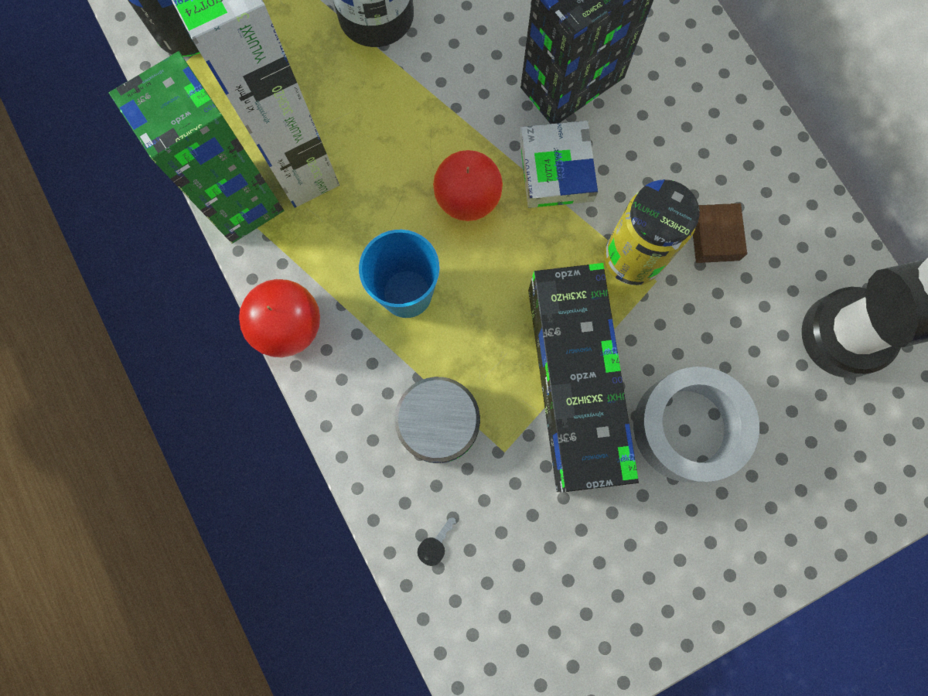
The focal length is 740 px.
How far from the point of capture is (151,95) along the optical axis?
61.0 centimetres

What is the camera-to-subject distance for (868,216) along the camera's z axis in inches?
34.09

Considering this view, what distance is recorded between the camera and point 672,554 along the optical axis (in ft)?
2.429

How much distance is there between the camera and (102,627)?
88.4 cm

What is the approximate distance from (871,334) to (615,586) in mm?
342

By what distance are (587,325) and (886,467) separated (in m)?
0.346

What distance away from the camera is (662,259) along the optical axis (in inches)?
27.65

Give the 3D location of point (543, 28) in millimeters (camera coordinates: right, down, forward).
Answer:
(75, -303, 704)

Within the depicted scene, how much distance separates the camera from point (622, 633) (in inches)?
28.59

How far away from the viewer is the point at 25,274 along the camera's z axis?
1.181 metres

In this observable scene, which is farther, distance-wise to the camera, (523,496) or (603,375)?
(523,496)

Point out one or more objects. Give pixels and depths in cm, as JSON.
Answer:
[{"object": "jar", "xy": [651, 231], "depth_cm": 66.1}, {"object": "can", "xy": [437, 420], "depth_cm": 73.2}]

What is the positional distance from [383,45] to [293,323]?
35.4cm

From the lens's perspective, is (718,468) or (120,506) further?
(120,506)

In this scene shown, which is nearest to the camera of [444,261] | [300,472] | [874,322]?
[874,322]

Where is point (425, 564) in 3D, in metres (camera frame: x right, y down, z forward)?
(-0.038, 0.214, 0.736)

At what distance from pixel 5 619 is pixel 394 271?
1.693 feet

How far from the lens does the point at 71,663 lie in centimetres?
79.3
